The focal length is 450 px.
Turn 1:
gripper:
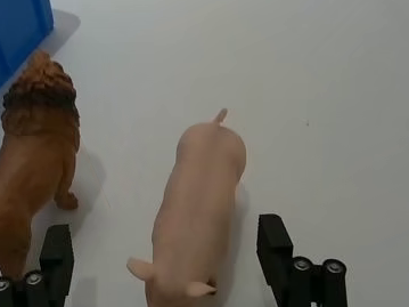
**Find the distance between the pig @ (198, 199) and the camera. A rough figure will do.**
175 millimeters

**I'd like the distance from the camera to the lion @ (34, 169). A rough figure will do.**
171 millimeters

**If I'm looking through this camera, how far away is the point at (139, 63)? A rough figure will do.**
288 millimeters

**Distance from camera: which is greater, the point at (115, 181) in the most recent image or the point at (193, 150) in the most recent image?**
the point at (115, 181) in the most recent image

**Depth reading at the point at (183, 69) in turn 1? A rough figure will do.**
286 millimeters

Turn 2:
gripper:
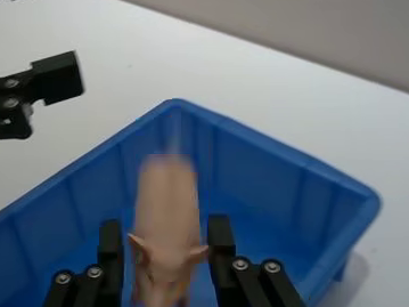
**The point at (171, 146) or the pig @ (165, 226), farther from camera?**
the point at (171, 146)

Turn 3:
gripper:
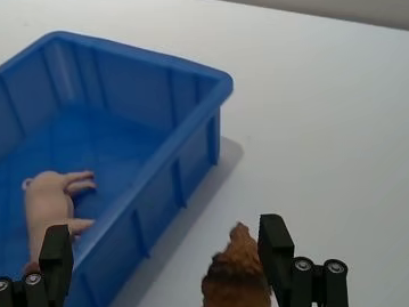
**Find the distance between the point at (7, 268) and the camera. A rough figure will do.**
288 millimeters

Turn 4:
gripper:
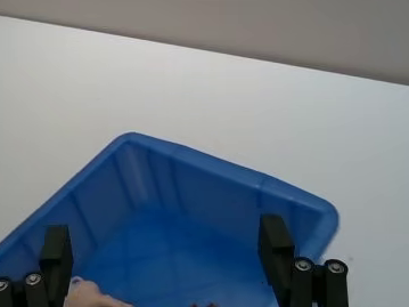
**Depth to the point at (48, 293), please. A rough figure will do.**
144 millimeters

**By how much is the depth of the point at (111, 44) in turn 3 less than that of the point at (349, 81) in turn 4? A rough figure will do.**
127 millimeters

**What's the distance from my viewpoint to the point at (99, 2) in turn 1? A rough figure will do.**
332 millimeters

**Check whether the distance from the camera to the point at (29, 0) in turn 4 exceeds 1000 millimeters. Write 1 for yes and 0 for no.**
0

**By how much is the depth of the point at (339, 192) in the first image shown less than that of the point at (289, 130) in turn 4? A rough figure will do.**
209 millimeters

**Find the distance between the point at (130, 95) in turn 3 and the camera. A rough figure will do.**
365 millimeters

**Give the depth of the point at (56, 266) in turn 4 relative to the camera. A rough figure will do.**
154 millimeters

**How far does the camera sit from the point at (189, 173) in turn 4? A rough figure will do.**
329 millimeters

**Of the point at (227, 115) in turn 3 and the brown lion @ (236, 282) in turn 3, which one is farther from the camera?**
the point at (227, 115) in turn 3

